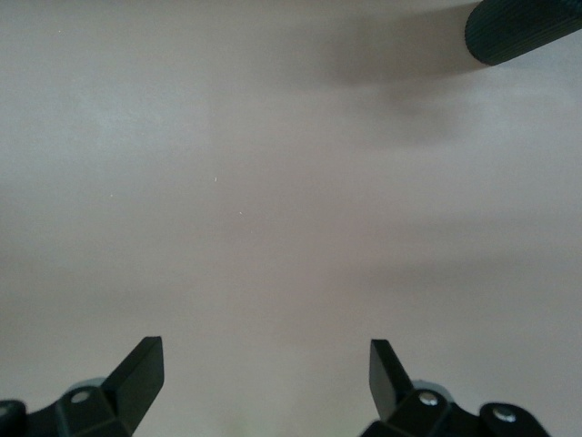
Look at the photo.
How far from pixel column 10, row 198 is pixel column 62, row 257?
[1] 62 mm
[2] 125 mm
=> 2
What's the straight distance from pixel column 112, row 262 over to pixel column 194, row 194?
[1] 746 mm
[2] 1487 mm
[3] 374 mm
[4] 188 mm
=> 4
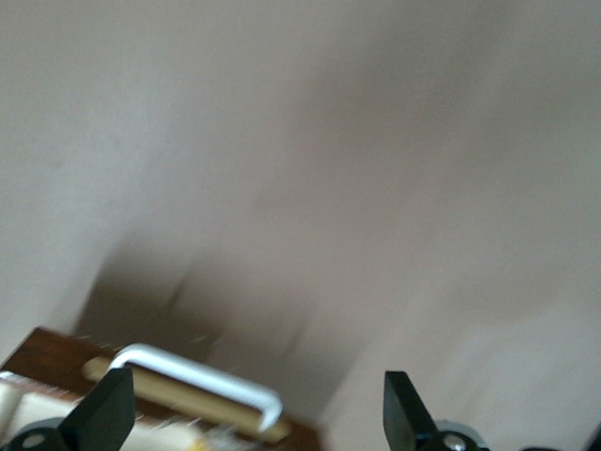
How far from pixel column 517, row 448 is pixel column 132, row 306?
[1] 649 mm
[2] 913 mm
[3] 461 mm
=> 1
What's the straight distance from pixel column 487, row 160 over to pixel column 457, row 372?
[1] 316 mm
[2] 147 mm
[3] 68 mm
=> 1
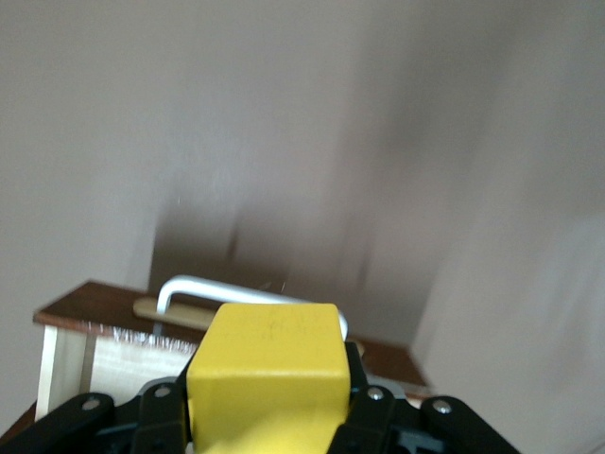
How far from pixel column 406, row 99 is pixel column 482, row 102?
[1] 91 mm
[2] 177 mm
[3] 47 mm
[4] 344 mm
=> 1
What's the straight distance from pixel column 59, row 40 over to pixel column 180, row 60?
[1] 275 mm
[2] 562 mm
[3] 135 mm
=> 3
